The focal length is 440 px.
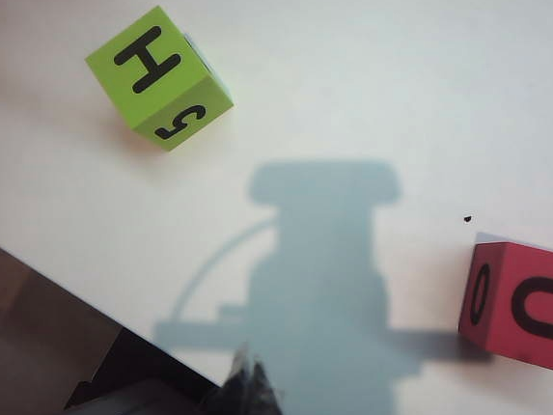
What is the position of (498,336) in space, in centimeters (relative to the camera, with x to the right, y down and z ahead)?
(9.8, 5.7, 19.3)

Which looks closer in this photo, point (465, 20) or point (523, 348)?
point (523, 348)

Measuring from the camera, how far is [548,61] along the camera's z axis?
249 mm

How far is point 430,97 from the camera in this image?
0.258m

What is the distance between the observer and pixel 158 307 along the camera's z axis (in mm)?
271

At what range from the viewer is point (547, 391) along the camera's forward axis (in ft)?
0.759

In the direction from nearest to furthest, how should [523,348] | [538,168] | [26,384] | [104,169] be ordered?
1. [523,348]
2. [538,168]
3. [104,169]
4. [26,384]

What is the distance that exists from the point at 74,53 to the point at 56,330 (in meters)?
0.976

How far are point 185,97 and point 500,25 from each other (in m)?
0.189

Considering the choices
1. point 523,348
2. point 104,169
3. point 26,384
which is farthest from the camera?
point 26,384

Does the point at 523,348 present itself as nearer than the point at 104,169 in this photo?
Yes

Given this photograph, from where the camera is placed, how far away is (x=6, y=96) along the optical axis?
0.306 m

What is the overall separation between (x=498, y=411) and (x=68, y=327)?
1.074 metres

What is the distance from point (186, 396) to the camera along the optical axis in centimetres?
83.7

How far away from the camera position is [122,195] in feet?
0.930

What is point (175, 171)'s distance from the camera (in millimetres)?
279

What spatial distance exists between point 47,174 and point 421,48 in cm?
25.0

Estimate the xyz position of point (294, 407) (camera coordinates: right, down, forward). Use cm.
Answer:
(1.1, 11.4, 25.2)

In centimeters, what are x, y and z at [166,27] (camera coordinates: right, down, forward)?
(-5.9, -9.6, 23.6)

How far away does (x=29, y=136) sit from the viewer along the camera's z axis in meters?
0.299

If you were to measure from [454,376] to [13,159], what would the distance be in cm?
30.5

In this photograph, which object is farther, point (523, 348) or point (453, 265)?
point (453, 265)

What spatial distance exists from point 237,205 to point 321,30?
4.78 inches
